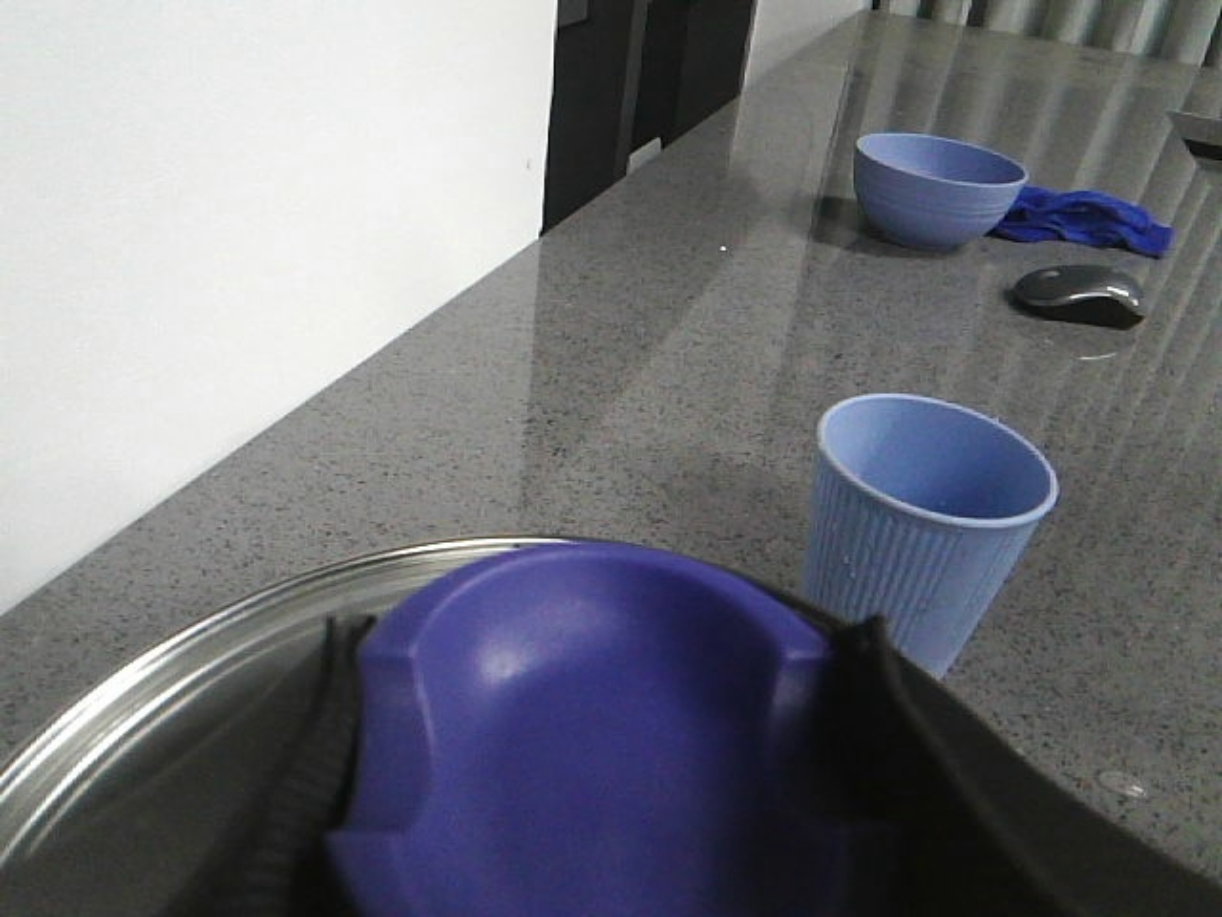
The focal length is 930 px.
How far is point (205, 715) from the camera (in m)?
0.209
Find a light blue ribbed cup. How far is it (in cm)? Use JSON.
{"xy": [898, 526], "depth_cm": 31.0}
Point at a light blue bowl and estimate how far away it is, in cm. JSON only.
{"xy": [936, 191], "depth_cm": 75.6}
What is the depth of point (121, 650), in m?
0.336
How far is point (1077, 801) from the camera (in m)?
0.072
